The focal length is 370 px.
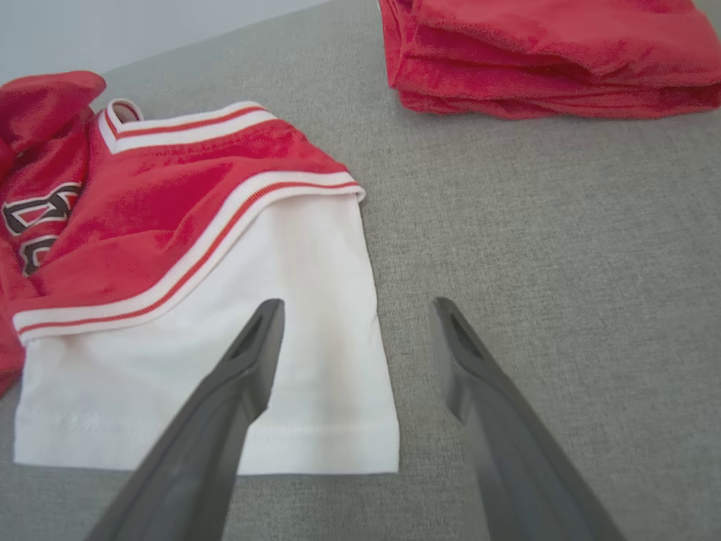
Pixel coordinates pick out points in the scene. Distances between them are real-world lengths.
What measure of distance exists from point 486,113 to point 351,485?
18.0cm

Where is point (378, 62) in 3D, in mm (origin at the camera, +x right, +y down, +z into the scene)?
(12, -134, 235)

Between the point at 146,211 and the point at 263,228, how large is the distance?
0.065 metres

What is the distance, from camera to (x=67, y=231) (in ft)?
0.562

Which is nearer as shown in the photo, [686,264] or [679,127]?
[686,264]

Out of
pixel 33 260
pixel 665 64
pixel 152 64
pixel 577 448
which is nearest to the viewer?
pixel 577 448

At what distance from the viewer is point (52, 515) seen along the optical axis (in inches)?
6.04

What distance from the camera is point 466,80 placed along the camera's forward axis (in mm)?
167

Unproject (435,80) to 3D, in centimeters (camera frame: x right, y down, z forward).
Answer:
(3.5, -8.8, 16.8)

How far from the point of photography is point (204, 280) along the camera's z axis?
6.01 inches

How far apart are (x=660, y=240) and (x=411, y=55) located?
130 mm

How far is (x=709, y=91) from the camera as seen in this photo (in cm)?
15.7

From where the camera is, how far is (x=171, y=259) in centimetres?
16.0

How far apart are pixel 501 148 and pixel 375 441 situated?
14.2 centimetres

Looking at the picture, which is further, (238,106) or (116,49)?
(116,49)

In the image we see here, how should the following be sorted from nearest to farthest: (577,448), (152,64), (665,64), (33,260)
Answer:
1. (577,448)
2. (665,64)
3. (33,260)
4. (152,64)

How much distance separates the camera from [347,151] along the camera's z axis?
0.646ft

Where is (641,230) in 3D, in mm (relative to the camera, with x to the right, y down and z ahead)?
(113, -16, 143)

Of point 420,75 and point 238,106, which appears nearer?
point 420,75

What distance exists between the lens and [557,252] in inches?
5.76

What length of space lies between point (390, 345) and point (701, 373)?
10.7 centimetres

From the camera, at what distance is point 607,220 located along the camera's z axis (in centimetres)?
14.8

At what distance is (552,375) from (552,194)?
0.255 ft
